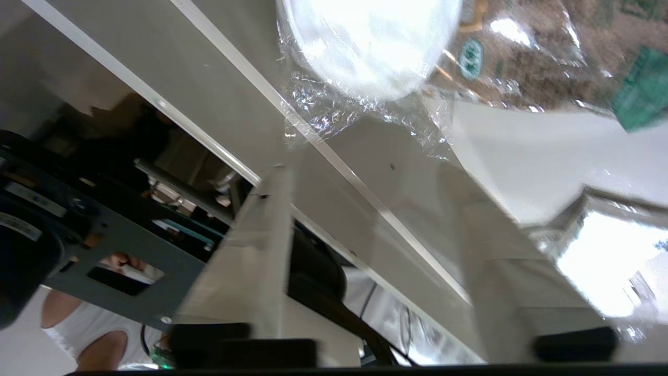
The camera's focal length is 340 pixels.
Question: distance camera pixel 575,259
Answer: Around 18.4 in.

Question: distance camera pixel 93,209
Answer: Around 11.7 in.

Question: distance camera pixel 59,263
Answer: Around 11.8 in.

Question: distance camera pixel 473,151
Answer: Around 18.1 in.

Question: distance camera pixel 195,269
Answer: Around 13.8 in.

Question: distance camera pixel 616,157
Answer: Around 15.1 in.

